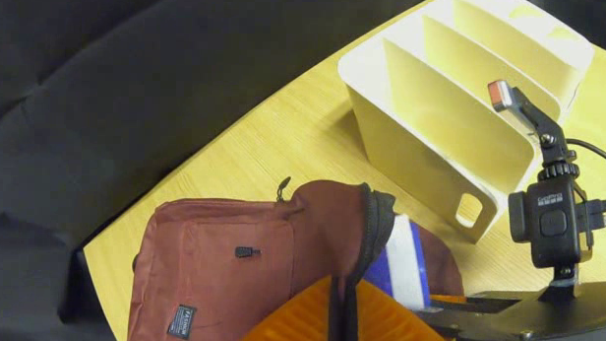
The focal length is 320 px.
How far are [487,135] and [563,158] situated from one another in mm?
174

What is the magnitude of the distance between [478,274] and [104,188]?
58.4 cm

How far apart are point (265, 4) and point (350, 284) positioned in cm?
43.0

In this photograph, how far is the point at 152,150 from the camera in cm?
48.3

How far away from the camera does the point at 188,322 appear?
32.5cm

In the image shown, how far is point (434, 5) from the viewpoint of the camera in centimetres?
36.7

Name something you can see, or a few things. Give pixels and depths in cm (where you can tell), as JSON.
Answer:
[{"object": "desk", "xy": [294, 142], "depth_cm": 53.8}, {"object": "schoolbag", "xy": [249, 257], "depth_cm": 35.9}, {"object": "bookshelf", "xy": [461, 83]}]

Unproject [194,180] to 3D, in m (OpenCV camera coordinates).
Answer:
(-0.198, 0.023, 0.549)

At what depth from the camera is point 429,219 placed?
39.7 cm

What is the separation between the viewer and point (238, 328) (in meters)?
0.31

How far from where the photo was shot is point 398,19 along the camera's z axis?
2.044ft

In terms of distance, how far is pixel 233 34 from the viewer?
408mm

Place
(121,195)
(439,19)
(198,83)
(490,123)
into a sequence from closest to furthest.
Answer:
(490,123), (439,19), (198,83), (121,195)

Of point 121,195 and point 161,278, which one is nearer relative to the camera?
point 161,278

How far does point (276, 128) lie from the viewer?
1.853 ft

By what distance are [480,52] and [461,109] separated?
102mm

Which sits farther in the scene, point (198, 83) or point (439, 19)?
point (198, 83)

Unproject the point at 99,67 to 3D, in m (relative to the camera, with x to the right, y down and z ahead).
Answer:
(-0.254, -0.138, 0.309)
